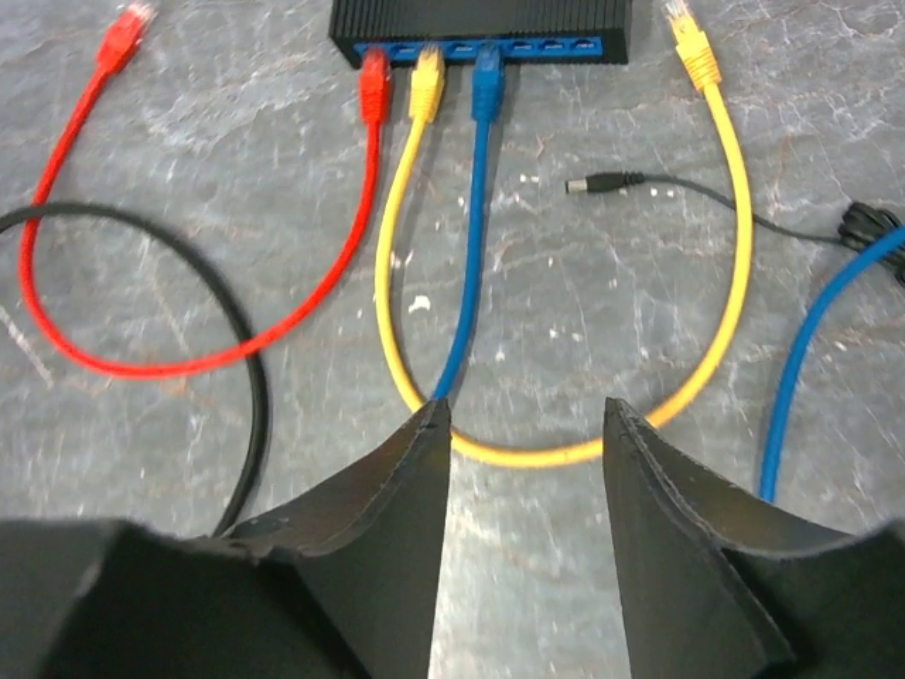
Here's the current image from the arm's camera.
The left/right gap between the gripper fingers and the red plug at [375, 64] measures 0.075 metres to the left.
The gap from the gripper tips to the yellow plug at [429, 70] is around 0.203 metres.
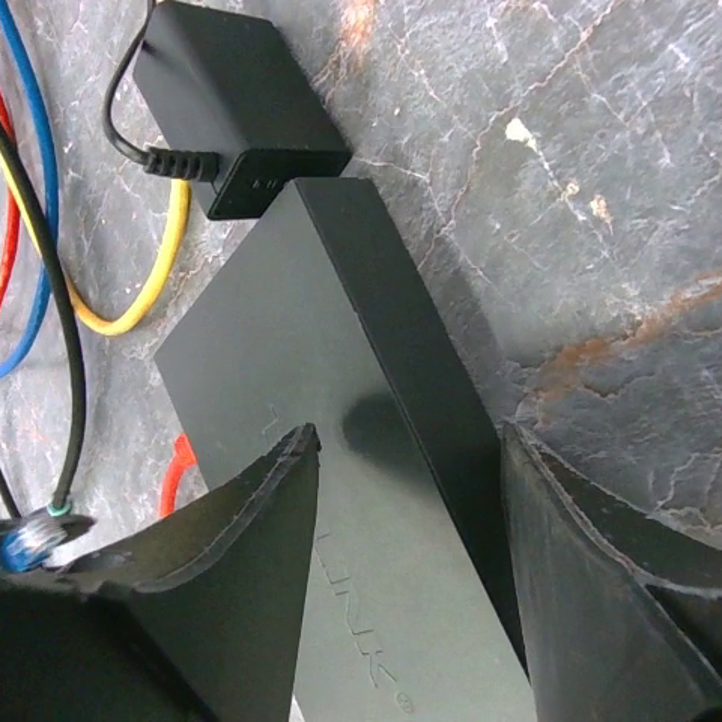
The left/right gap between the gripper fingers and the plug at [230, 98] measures 0.042 metres to the left.
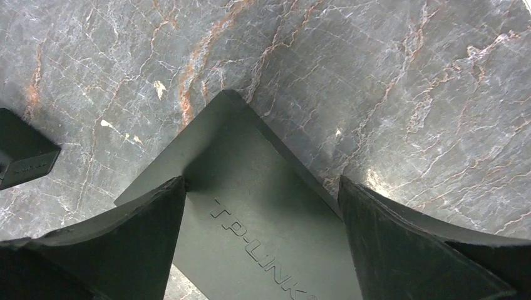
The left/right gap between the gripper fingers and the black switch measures 0.150 metres to the left.
